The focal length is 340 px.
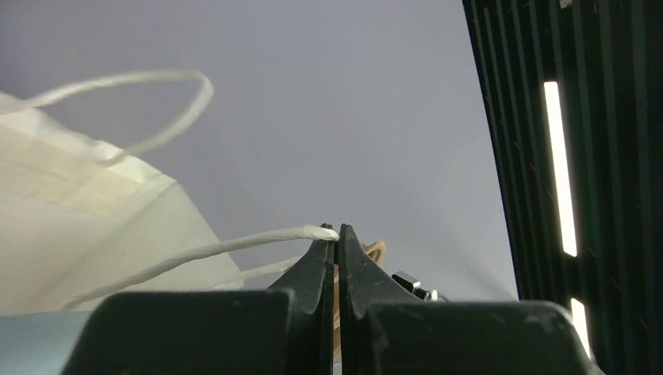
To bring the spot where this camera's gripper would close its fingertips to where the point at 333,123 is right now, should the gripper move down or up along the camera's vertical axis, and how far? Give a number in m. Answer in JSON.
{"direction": "up", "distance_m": 0.162}

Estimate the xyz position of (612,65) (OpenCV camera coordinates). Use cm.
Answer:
(128.1, -56.9, 155.2)

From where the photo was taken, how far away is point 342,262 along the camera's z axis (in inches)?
3.92

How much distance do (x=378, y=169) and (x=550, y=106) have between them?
1.74 m

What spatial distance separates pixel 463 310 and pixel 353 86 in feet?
2.42

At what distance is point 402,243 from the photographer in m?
0.84

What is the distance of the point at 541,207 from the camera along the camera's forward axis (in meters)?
2.39

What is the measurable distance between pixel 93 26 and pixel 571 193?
2417 mm

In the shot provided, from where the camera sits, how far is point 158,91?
2.256 ft

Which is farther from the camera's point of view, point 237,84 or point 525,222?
point 525,222

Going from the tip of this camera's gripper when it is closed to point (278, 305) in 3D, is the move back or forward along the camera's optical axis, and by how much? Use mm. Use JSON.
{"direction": "back", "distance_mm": 117}

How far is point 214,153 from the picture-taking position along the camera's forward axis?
732mm

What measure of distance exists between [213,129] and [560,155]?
6.934ft

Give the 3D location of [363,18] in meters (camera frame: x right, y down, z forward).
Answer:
(0.056, -0.354, 0.702)

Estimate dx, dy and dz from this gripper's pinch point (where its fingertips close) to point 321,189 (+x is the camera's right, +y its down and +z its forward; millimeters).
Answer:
(-35, -15, 632)

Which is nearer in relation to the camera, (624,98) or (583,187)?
(624,98)

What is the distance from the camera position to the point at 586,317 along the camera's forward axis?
2.33m

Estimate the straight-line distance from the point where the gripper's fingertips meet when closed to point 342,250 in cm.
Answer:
3.9

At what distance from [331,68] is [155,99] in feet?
1.21

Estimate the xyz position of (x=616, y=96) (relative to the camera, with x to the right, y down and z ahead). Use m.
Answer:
(1.335, -0.436, 1.595)

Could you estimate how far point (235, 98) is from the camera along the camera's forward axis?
0.71 meters

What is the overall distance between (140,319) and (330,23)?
753mm

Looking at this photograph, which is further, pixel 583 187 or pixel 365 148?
pixel 583 187

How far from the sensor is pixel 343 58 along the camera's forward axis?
0.72 metres

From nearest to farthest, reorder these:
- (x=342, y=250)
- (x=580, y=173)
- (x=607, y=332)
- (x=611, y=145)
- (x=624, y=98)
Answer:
(x=342, y=250) < (x=624, y=98) < (x=611, y=145) < (x=580, y=173) < (x=607, y=332)

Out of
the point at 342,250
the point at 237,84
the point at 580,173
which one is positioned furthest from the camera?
the point at 580,173

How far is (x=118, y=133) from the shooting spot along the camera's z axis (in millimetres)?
697
